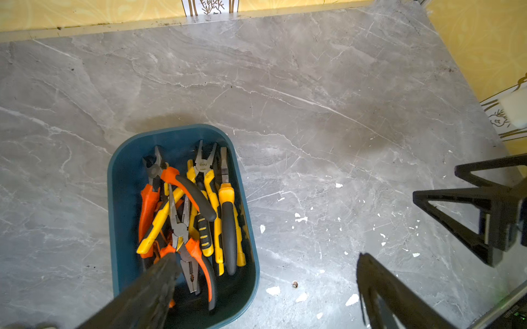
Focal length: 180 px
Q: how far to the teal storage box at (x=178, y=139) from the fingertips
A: 247mm, roughly.
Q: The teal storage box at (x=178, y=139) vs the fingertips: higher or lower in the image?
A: In the image, the teal storage box at (x=178, y=139) appears higher than the fingertips.
